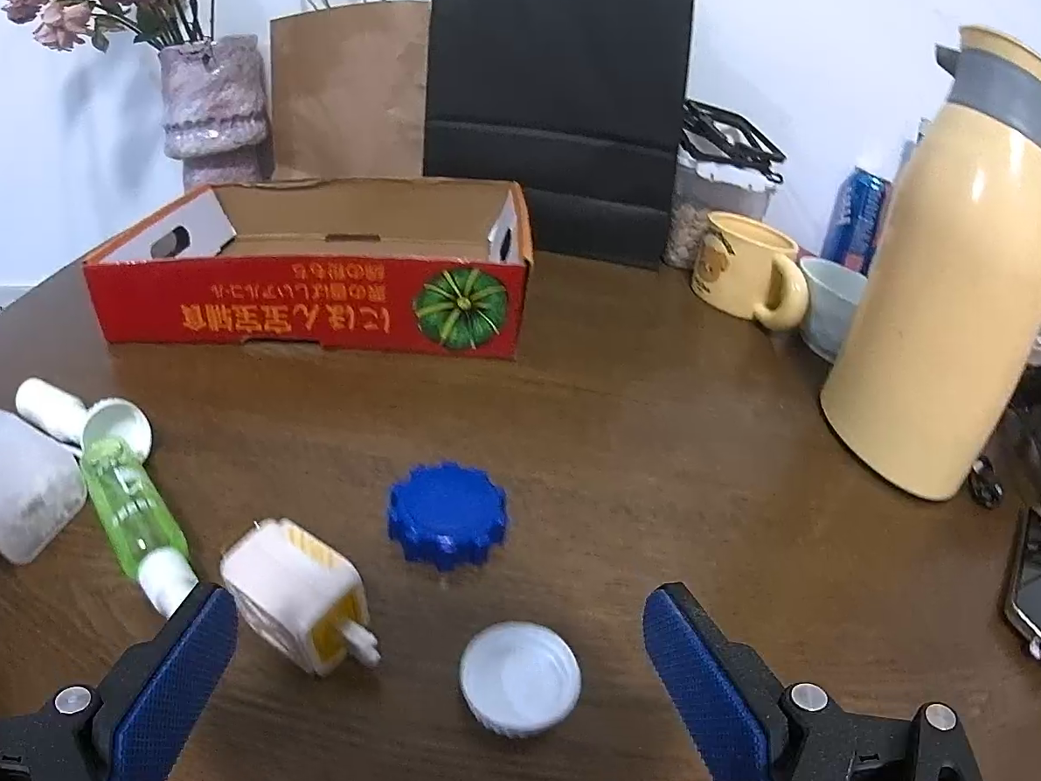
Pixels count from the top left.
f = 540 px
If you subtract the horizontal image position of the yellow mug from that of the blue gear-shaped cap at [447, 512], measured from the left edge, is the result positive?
no

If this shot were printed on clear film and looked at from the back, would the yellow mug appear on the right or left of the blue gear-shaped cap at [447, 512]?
left

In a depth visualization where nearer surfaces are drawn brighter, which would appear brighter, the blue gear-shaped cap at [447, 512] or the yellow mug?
the blue gear-shaped cap

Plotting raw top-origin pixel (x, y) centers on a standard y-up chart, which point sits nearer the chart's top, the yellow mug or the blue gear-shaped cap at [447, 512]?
the blue gear-shaped cap

